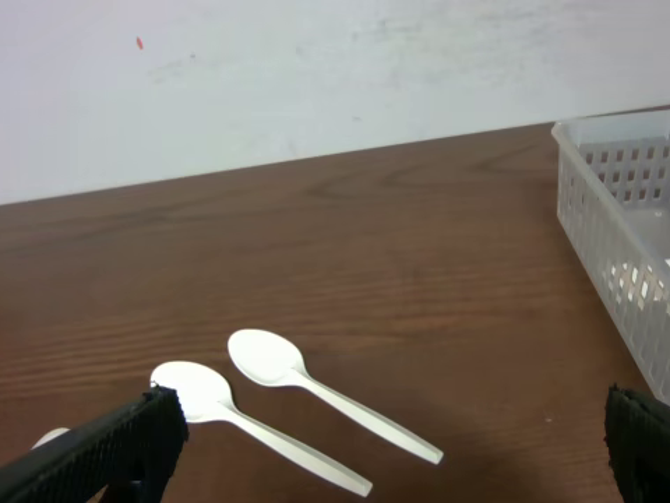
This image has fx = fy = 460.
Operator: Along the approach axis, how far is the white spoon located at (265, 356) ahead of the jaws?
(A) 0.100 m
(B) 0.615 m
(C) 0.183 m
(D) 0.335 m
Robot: C
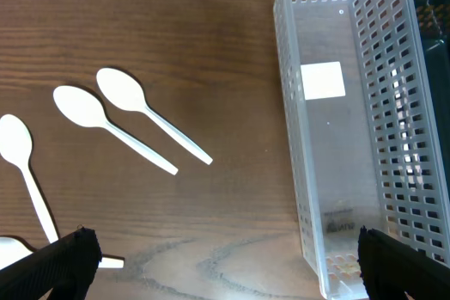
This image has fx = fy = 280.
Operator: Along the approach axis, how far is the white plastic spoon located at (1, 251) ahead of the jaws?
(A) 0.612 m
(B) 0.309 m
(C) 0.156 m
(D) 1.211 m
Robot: C
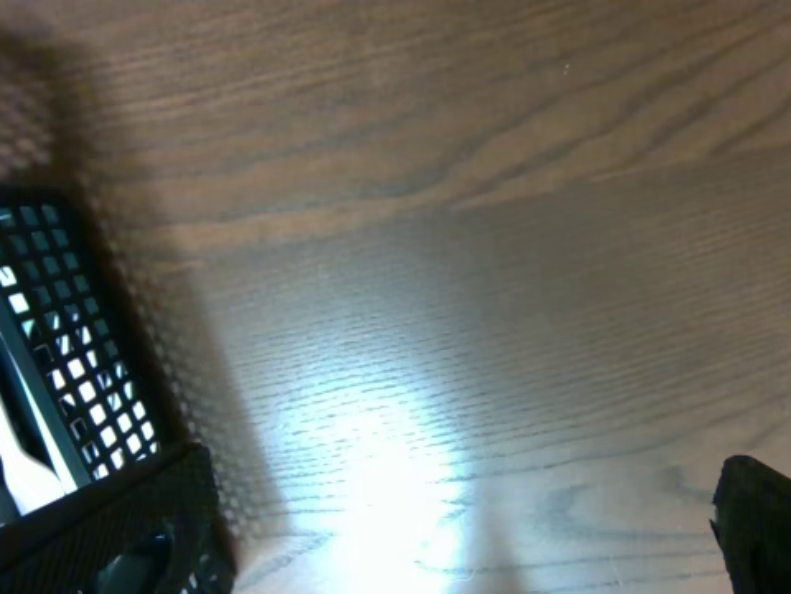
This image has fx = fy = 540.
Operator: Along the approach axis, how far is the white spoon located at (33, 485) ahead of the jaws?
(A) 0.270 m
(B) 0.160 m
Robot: B
